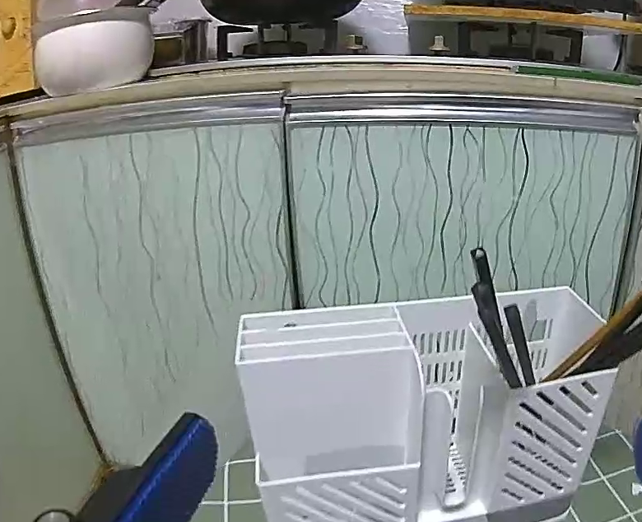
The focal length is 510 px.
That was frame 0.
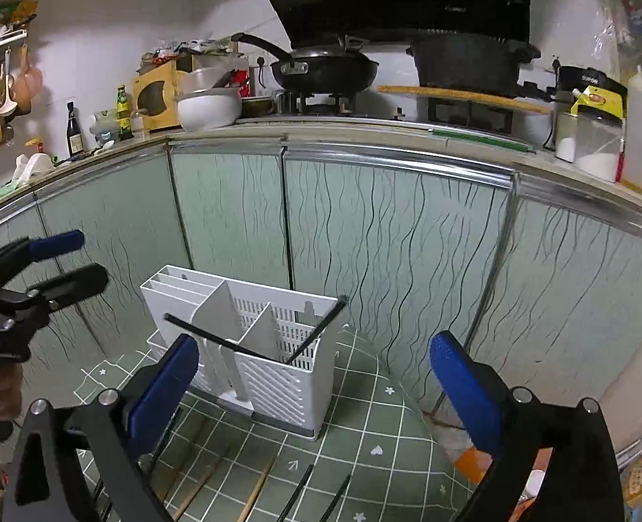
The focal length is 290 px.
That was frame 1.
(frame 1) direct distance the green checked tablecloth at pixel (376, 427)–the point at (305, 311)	19.9 centimetres
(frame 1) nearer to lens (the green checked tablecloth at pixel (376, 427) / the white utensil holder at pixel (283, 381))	the white utensil holder
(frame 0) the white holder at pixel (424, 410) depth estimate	28.5 centimetres
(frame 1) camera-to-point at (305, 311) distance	31.4 centimetres
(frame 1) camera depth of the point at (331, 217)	58.5 centimetres
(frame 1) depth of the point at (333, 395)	39.1 centimetres
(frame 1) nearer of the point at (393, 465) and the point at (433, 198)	the point at (393, 465)
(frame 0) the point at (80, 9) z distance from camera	60.0 centimetres
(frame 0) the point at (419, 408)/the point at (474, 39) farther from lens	the point at (474, 39)
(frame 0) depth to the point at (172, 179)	65.6 centimetres
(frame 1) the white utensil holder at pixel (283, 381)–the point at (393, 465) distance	19.5 centimetres
